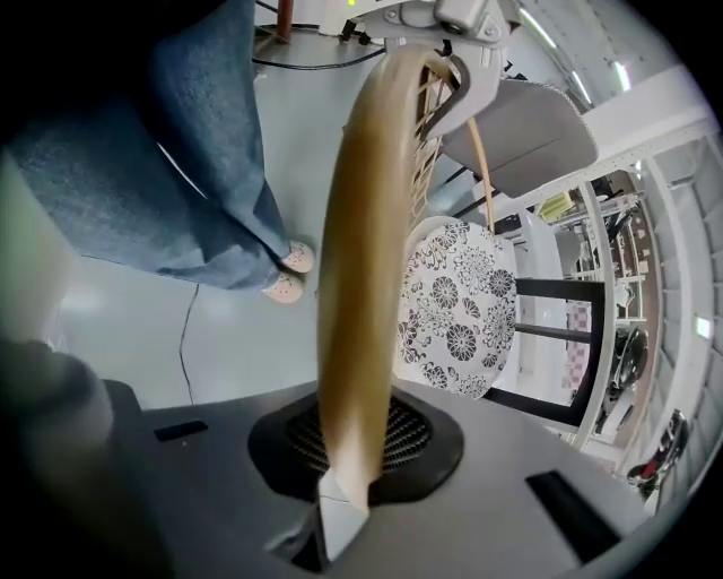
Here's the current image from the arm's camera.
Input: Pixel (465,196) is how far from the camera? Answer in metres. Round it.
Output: 1.04 metres.
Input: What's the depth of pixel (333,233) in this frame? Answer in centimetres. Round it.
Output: 7 centimetres.
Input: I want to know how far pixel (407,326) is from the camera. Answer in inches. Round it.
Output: 12 inches.
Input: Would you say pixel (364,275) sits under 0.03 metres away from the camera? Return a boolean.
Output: False
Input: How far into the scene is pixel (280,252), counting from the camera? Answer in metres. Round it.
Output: 0.65 metres.
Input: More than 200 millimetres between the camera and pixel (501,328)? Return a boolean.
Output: True
